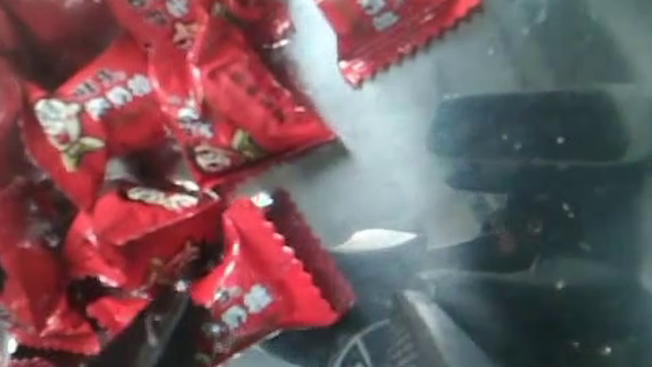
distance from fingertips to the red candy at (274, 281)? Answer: roughly 0.011 metres
